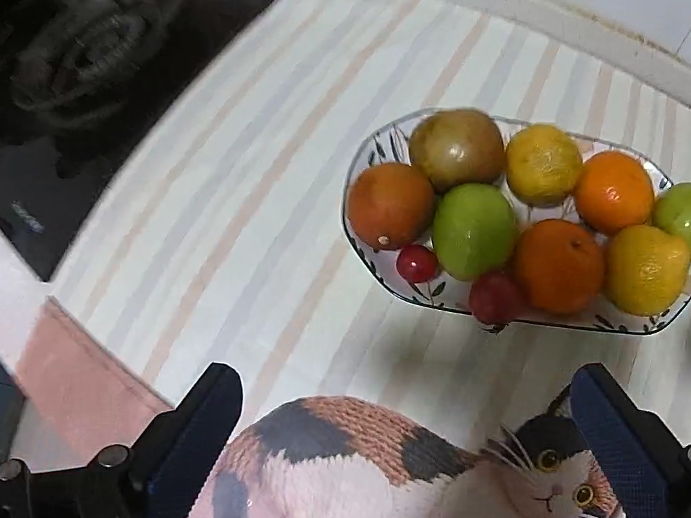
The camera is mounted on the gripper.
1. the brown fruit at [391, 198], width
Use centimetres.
Somewhere near 5.3 cm.
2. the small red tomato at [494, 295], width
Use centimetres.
Somewhere near 3.1 cm.
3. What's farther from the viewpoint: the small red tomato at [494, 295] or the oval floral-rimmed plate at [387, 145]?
It would be the oval floral-rimmed plate.
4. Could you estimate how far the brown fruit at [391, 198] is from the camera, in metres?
That's 0.245 m.
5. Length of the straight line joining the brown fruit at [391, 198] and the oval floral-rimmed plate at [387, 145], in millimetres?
roughly 81 mm
